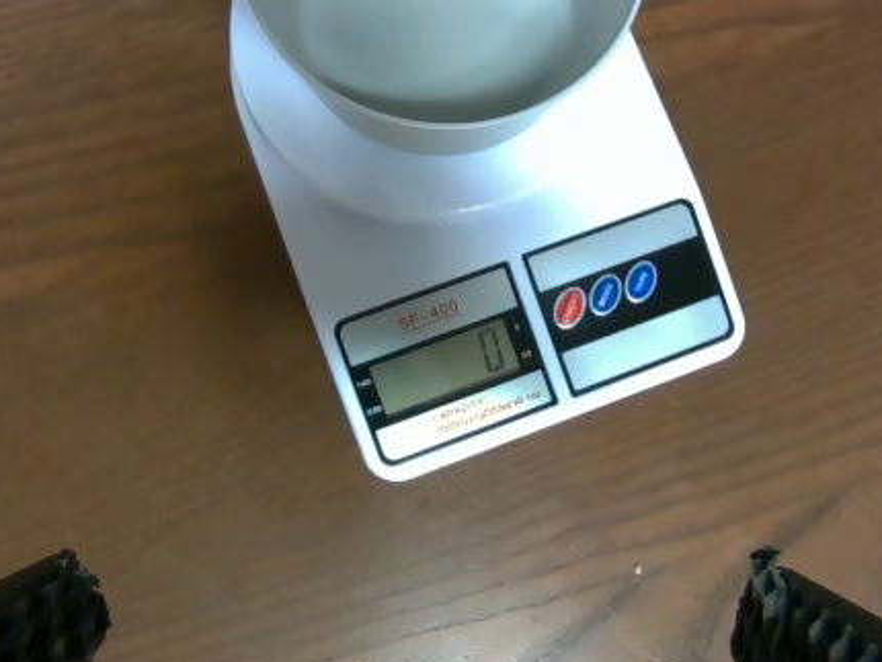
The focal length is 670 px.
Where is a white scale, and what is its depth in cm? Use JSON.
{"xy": [511, 273], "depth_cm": 24.3}
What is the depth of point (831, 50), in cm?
28.0
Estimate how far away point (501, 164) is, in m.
0.225
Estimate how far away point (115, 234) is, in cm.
26.1
